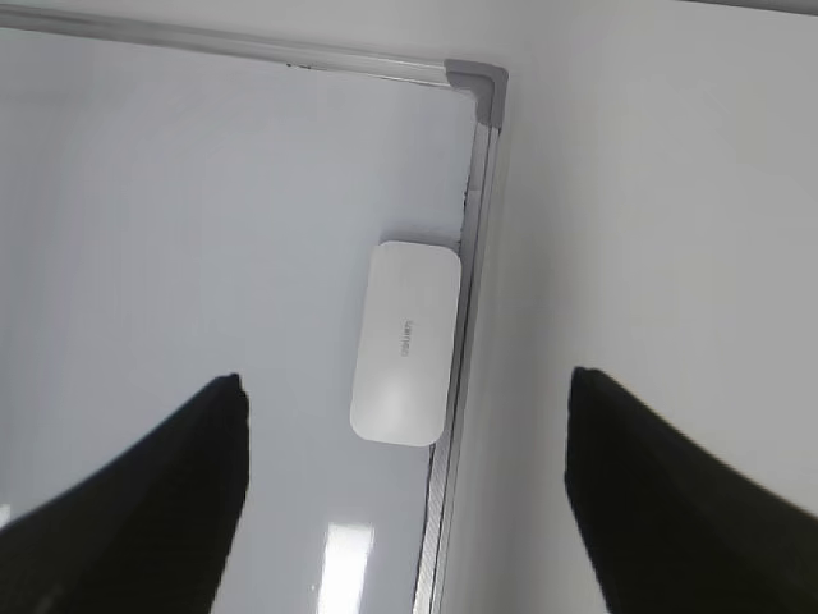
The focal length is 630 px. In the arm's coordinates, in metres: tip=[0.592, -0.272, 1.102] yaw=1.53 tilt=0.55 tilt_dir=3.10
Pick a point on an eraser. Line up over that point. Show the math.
Eraser: at (407, 342)
Spot straight below the gripper: (399, 377)
Error right in the picture ≈ 0.006 m
Error up in the picture ≈ 0.023 m
Picture right, in the arm's axes = (cos(yaw), sin(yaw)) = (cos(1.53), sin(1.53)) = (0.041, 0.999)
Picture up, in the arm's axes = (-sin(yaw), cos(yaw)) = (-0.999, 0.041)
Move = error right · picture right + error up · picture up = 0.006 · (0.041, 0.999) + 0.023 · (-0.999, 0.041) = (-0.023, 0.007) m
Target = tip + move = (0.592, -0.272) + (-0.023, 0.007) = (0.569, -0.265) m
Distance to move = √((-0.023)² + 0.007²) = 0.024 m
Already lined up (within 0.02 m)? 0.024 ≥ 0.02, so no
